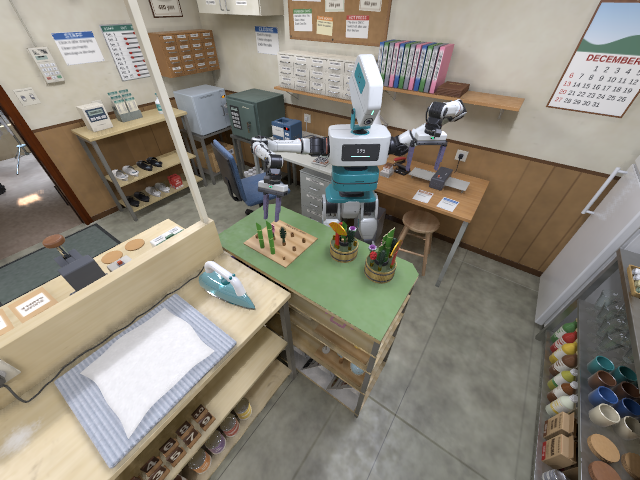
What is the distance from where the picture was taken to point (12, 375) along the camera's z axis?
0.81 m

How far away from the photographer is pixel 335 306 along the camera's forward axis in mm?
1087

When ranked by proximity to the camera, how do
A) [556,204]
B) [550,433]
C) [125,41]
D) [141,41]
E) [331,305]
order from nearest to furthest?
[141,41] → [331,305] → [550,433] → [556,204] → [125,41]

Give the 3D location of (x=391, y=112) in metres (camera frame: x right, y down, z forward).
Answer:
(0.618, -1.102, 2.353)

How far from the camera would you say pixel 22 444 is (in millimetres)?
768

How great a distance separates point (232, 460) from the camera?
1.41 m

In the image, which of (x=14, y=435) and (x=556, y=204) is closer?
(x=14, y=435)

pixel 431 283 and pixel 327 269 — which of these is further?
pixel 431 283

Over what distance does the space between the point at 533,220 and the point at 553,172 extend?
0.40 meters

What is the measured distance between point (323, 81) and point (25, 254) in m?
3.16

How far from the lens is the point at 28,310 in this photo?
109.5 centimetres

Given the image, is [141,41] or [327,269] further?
[327,269]

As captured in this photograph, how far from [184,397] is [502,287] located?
95.43 inches

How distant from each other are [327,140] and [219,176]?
2.62m

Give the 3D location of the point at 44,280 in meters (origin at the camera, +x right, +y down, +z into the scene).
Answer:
(-2.334, 0.343, 2.306)

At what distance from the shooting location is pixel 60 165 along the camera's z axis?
8.281 feet

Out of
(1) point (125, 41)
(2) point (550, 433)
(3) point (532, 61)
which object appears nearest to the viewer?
(2) point (550, 433)

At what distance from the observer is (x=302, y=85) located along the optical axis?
8.114 feet

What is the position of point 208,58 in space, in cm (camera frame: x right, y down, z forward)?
(-124.1, -202.0, 303.0)

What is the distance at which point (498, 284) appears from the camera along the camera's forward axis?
90.86 inches

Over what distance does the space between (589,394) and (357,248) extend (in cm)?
119.8

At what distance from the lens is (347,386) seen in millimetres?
1421

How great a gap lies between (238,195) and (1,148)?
4350mm
